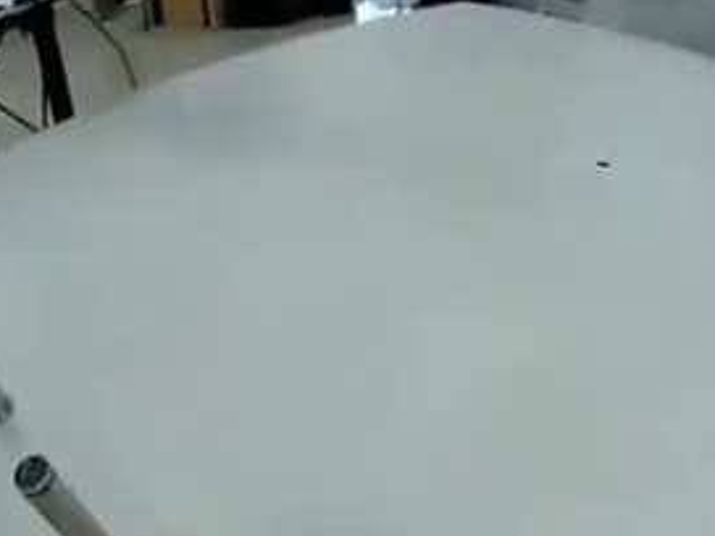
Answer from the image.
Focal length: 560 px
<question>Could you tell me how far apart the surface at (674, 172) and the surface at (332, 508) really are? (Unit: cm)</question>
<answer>A string stretched from the surface at (674, 172) to the surface at (332, 508) would measure 36.9 centimeters.</answer>
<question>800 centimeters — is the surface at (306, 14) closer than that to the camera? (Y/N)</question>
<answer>Y.</answer>
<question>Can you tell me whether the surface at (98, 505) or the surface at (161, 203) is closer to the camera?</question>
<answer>Comparing the surface at (98, 505) and the surface at (161, 203), the smaller distance from the camera belongs to the surface at (98, 505).</answer>
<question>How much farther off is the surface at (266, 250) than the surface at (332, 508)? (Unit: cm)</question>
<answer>The surface at (266, 250) is more remote from the camera than the surface at (332, 508) by 13.2 centimeters.</answer>
